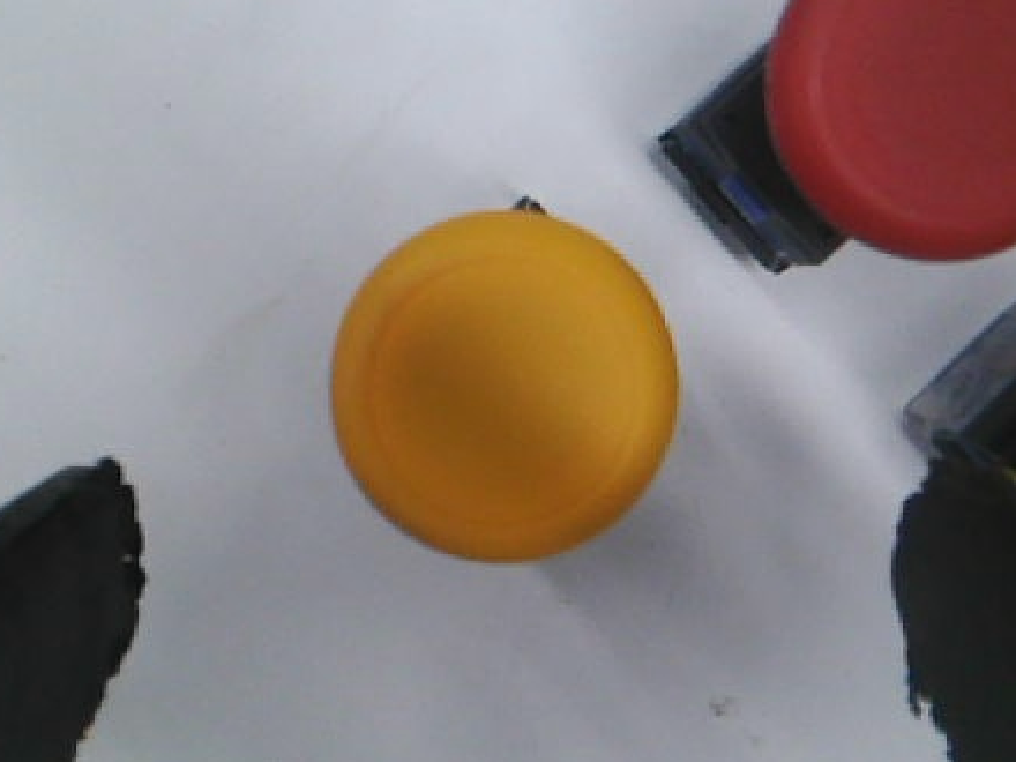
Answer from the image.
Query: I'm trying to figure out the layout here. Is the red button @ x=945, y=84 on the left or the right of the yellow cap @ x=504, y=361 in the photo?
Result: right
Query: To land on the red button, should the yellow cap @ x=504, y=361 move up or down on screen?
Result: up
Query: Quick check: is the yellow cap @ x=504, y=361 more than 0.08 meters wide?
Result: no
